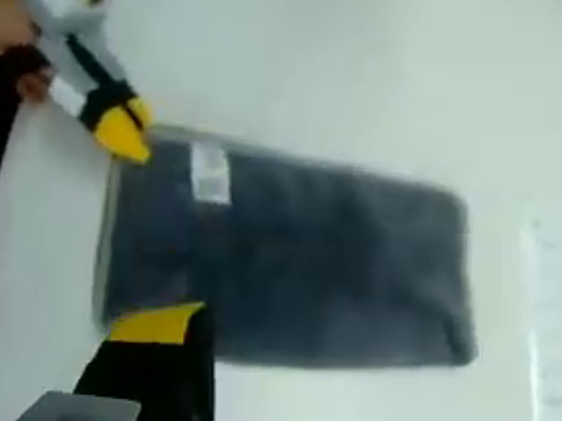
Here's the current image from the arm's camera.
camera range to the spot at 504,220 (m):
0.458
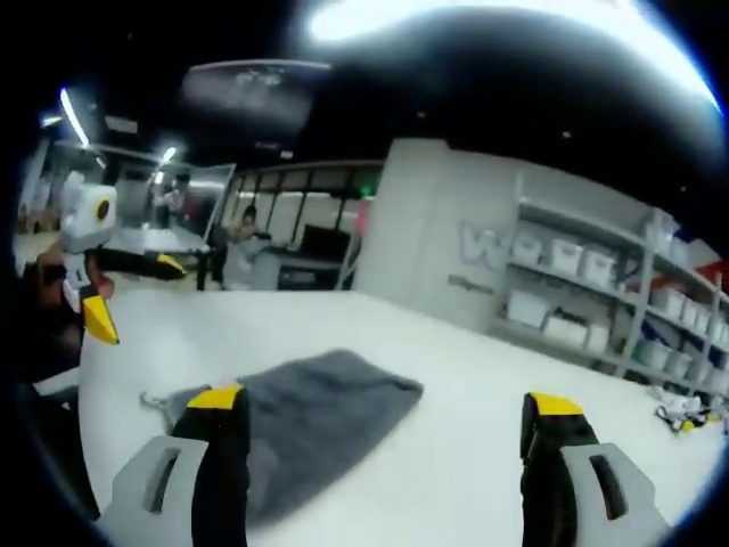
camera range to the spot at 291,278 (m):
2.453
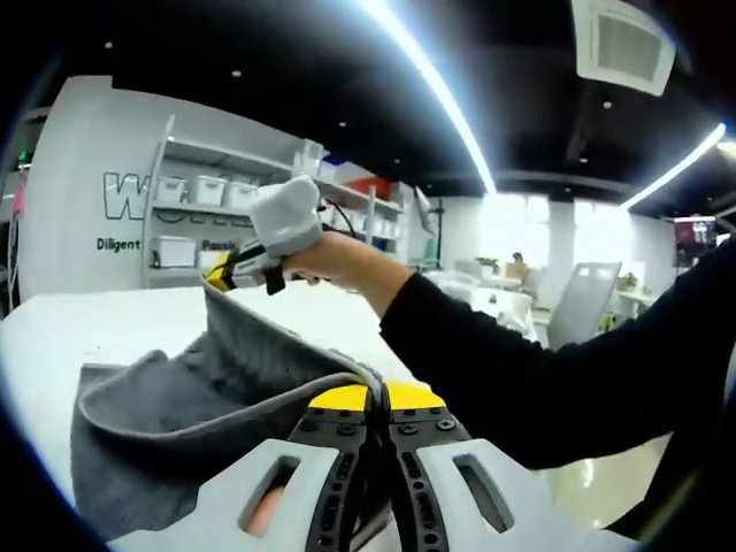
camera range to the spot at 505,131 (m):
2.830
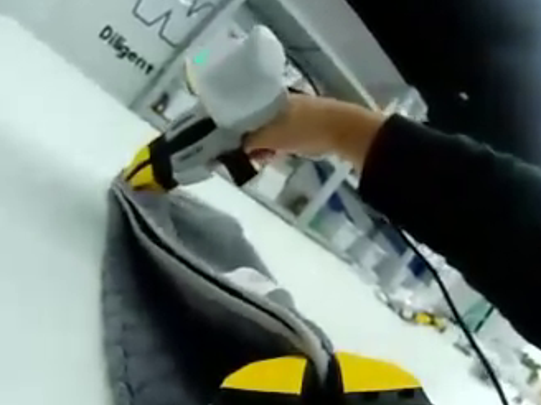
camera range to the spot at 503,129 (m):
3.149
